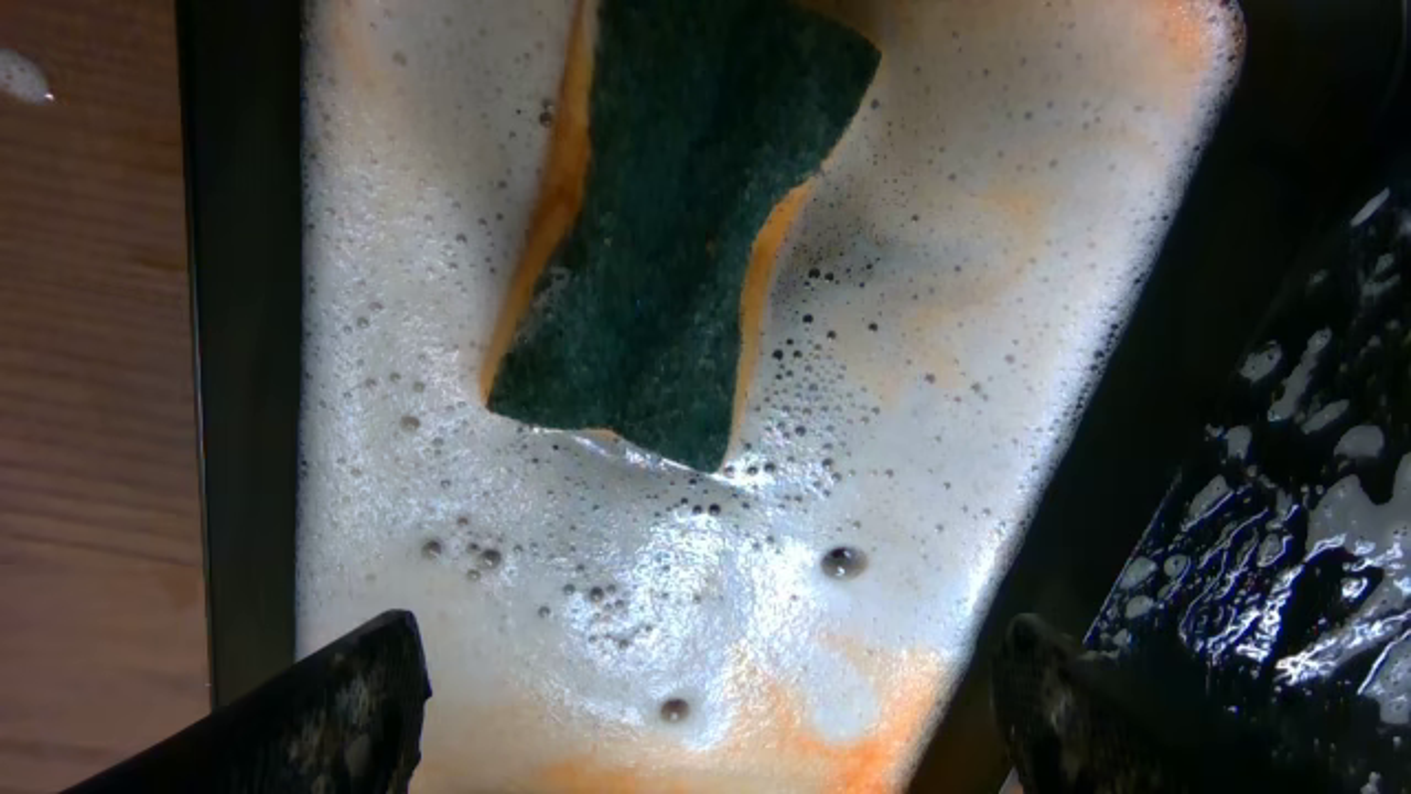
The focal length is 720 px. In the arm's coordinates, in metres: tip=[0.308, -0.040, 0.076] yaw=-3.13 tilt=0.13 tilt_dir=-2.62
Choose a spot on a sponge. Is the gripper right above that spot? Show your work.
Sponge: at (713, 89)
Where the gripper would land: (674, 450)
Offset right in the image ≈ 0.007 m
Offset up in the image ≈ 0.070 m
Image right, in the arm's axes = (cos(yaw), sin(yaw)) = (cos(-3.13), sin(-3.13)) = (-1.000, -0.012)
Image up, in the arm's axes = (-sin(yaw), cos(yaw)) = (0.012, -1.000)
Move = offset right * image right + offset up * image up = 0.007 * (-1.000, -0.012) + 0.070 * (0.012, -1.000) = (-0.006, -0.070) m
Target = tip + move = (0.308, -0.040) + (-0.006, -0.070) = (0.302, -0.110) m
Distance to move = sqrt((-0.006)^2 + (-0.070)^2) = 0.070 m
Lined up (within 0.02 m)? 0.070 >= 0.02, so no
